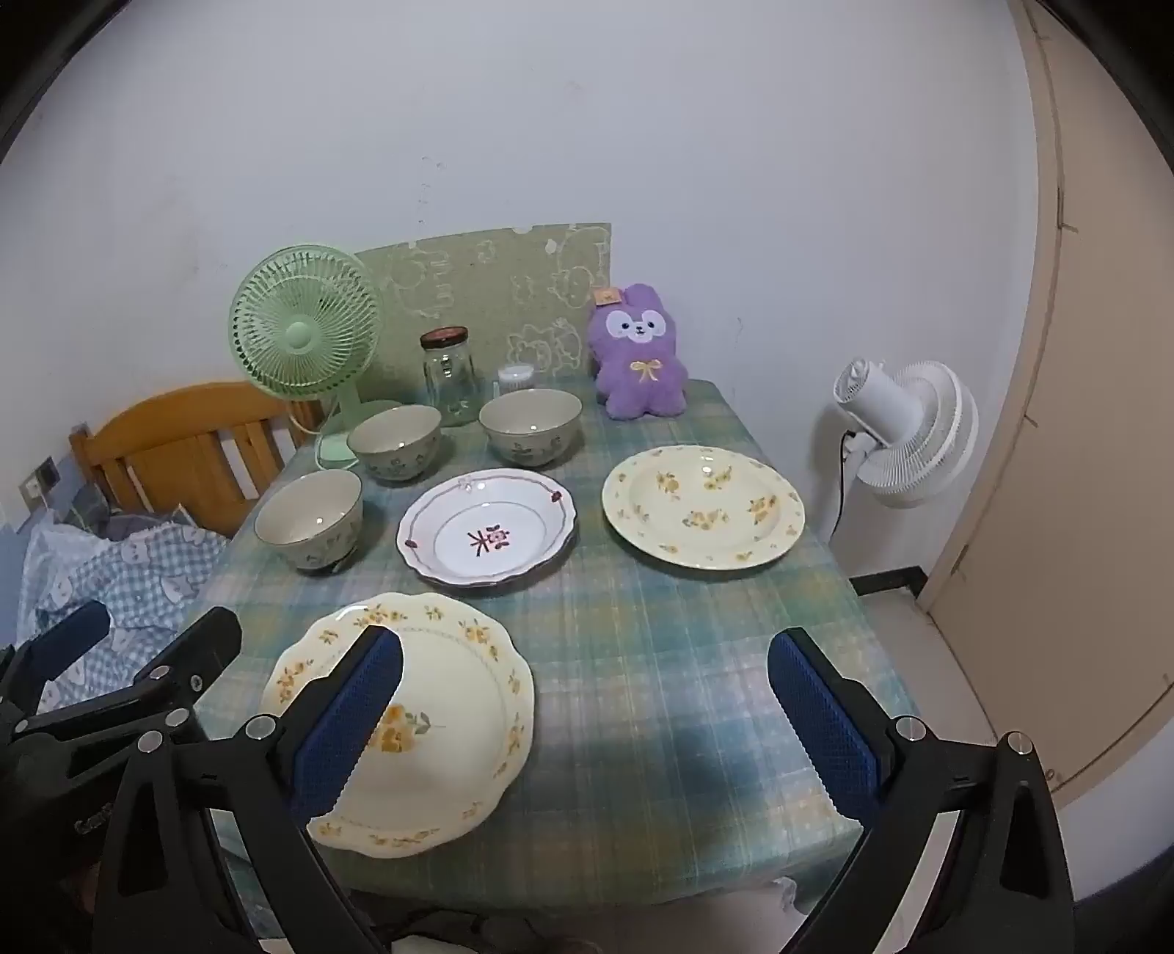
**Suppose the robot spins its wrist half a turn around the camera's viewing axis. Would the green desk fan then appear left or right of the purple plush toy?**
right

**Of right or left, which half of the picture lacks the green desk fan?**
right

**Asked which side of the dark lid the purple plush toy is on, which answer would be a lie, right or left?**
left

